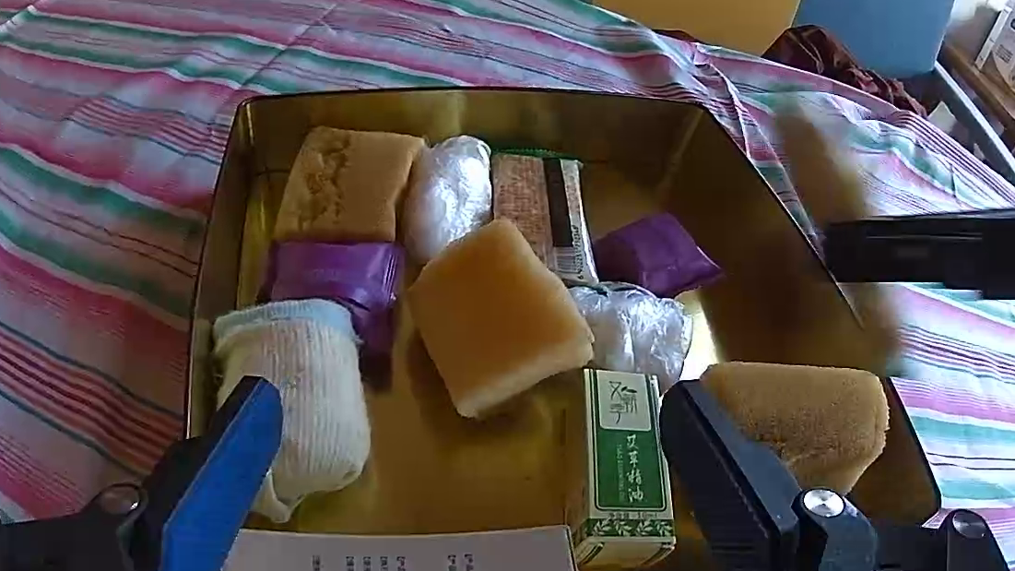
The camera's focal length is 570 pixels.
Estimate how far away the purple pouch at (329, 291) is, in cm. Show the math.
Real span ~ 5.7 cm
Opposite edges: (264, 282), (395, 300)
Span in the image = sqrt((395 - 264)**2 + (300 - 282)**2) = 132 px
Depth = focal length * real span / span in the image = 570 * 5.7 / 132 = 24.6 cm
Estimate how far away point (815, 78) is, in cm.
54.6
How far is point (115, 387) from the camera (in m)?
0.201
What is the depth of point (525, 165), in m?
0.306
